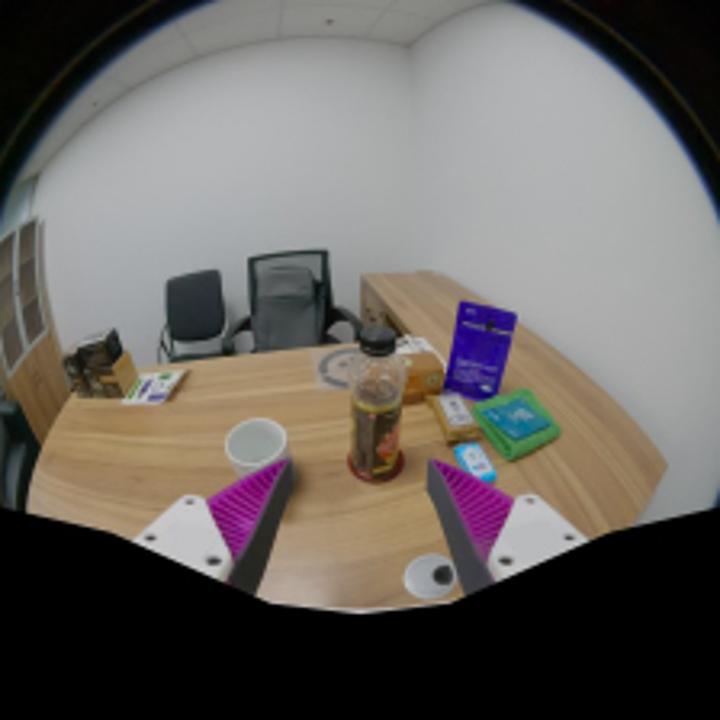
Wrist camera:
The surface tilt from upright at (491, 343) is 9 degrees.
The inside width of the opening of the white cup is 7.7cm.
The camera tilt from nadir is 59 degrees.
